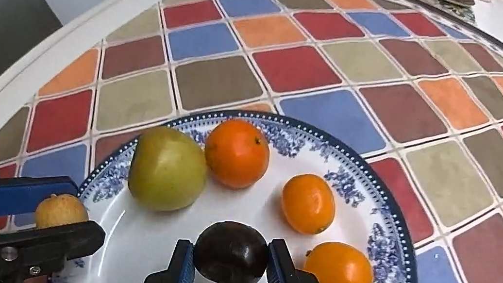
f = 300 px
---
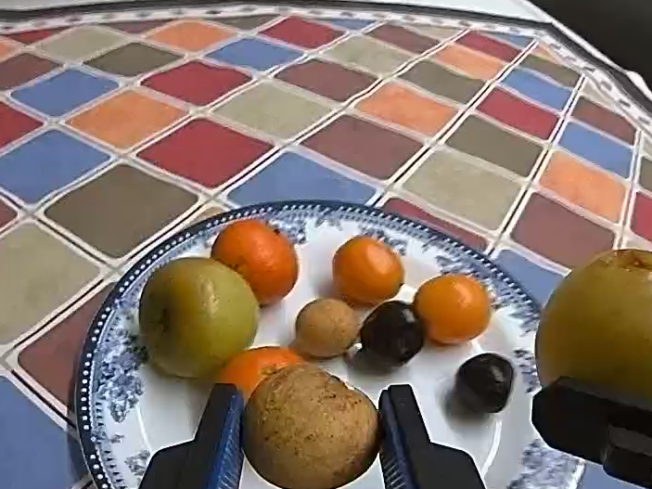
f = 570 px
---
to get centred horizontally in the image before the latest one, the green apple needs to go right.
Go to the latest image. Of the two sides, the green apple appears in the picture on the left.
